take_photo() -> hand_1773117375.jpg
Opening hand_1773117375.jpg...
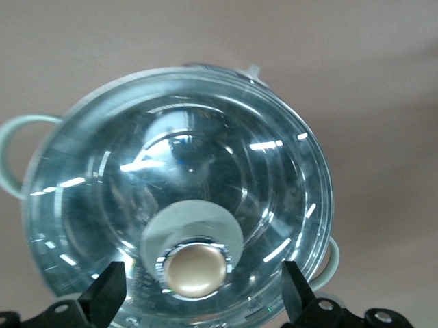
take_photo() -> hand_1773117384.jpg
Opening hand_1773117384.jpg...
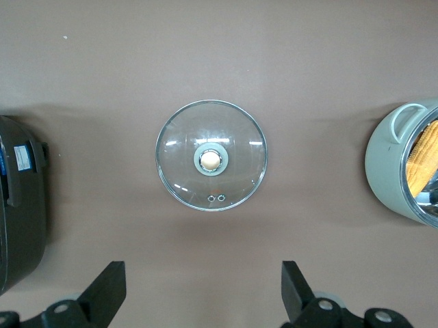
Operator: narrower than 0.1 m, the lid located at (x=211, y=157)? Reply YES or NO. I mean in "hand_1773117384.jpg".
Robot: NO
